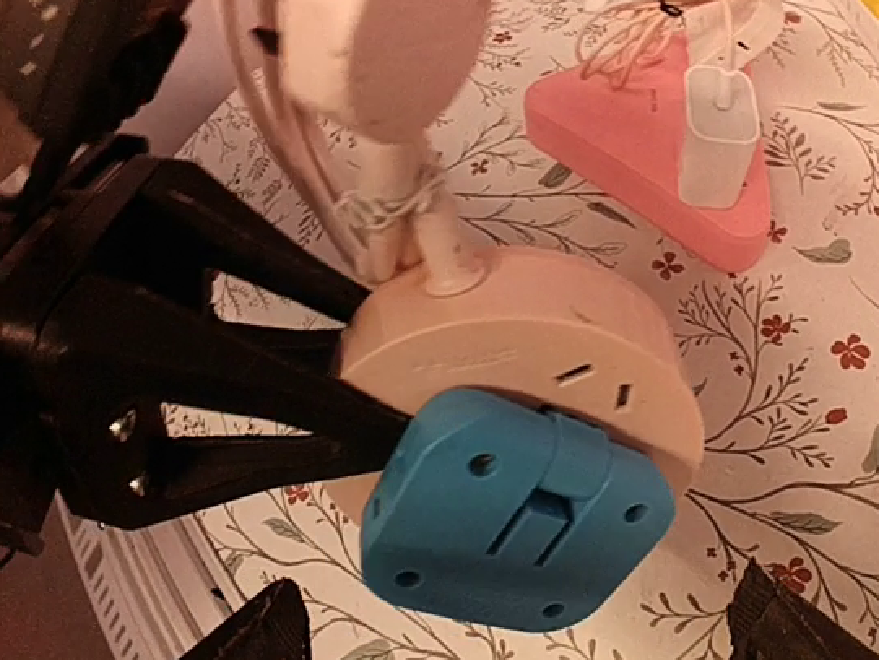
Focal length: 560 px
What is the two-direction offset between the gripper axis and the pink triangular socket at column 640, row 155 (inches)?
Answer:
right: 2.2, up: 2.3
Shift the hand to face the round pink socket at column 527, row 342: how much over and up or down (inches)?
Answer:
right: 0.1, up: 1.5
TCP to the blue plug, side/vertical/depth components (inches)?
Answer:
left: 0.1, up: 0.2, forward: 0.9
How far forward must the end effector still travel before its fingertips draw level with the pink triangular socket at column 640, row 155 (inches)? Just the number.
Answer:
7.0
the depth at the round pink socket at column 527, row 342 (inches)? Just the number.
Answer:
4.3
